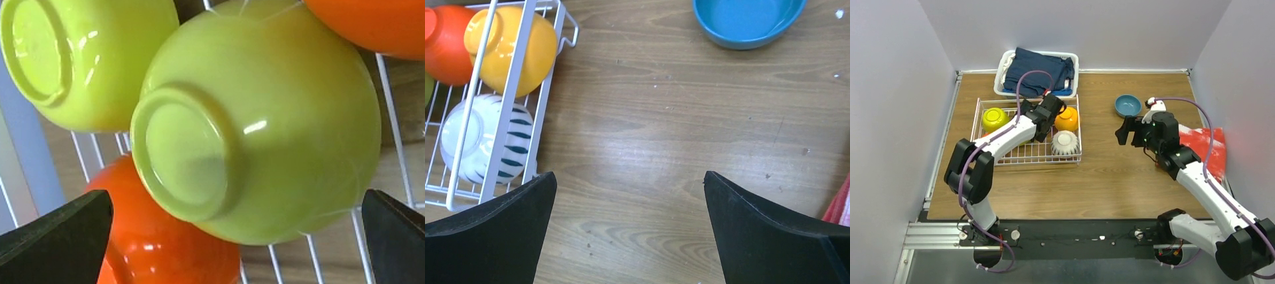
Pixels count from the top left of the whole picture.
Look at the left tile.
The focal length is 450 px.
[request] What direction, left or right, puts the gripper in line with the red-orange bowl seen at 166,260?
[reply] To line up with the red-orange bowl seen at 166,260, the gripper must shift left.
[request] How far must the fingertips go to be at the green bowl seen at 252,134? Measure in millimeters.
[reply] The separation between the fingertips and the green bowl seen at 252,134 measures 23 mm.
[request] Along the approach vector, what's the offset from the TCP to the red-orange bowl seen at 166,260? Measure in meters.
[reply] The red-orange bowl seen at 166,260 lies ahead of the gripper tips, along the gripper axis, by 0.02 m.
